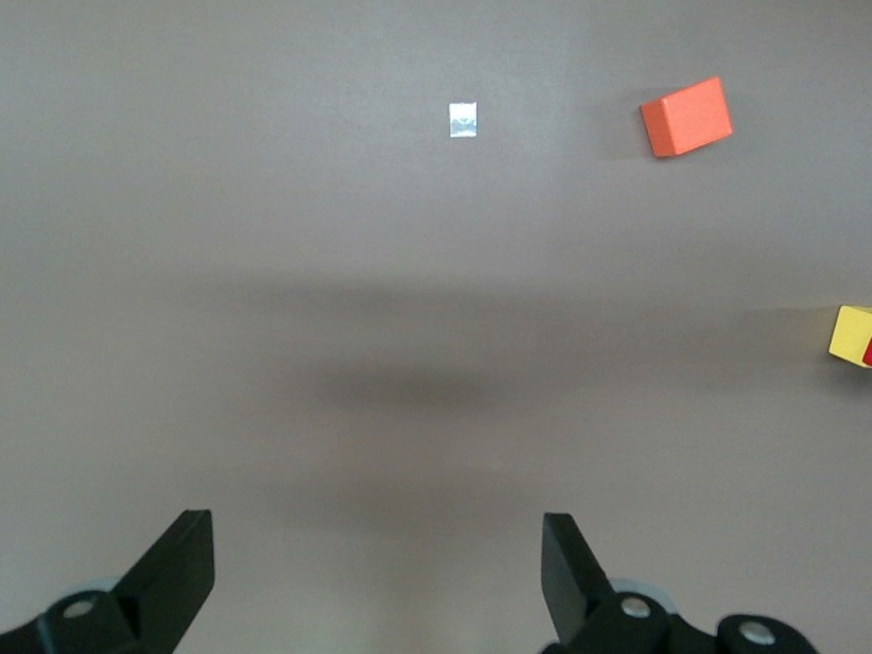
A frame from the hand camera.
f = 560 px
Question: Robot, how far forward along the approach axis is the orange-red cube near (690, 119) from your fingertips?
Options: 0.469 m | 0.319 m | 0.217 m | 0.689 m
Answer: 0.319 m

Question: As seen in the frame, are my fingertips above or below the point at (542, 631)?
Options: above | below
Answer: above

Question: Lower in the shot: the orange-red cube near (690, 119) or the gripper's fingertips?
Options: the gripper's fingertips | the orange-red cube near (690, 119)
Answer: the gripper's fingertips

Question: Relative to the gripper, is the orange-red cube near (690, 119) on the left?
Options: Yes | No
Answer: No

